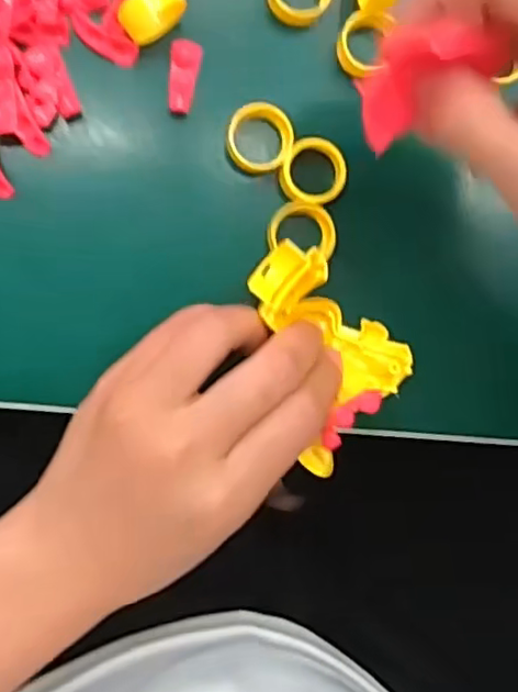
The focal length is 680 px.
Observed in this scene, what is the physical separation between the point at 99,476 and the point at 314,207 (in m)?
0.126

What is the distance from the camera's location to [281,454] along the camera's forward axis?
228mm

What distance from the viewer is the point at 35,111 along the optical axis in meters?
0.245

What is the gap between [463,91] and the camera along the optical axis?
0.182 meters

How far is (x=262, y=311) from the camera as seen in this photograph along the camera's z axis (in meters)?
0.248

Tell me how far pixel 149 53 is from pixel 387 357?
0.499 feet

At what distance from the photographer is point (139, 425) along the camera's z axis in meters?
0.223

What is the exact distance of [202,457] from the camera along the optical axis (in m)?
0.221

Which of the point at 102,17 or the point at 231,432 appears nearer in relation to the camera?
the point at 231,432

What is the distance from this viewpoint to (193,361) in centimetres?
23.0

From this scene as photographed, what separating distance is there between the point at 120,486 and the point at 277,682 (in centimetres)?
17.2

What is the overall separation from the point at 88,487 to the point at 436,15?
18.3 cm

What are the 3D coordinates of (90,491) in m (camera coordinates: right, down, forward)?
(-0.056, 0.047, 0.234)

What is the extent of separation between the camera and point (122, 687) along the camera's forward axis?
33.9 cm

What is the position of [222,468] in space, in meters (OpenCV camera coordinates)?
(-0.012, 0.037, 0.222)

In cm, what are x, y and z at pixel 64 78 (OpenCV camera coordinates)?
(-7.6, -10.3, 24.9)

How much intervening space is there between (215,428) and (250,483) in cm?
2.1

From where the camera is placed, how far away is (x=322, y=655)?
0.377 metres

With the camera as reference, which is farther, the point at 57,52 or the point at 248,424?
the point at 57,52
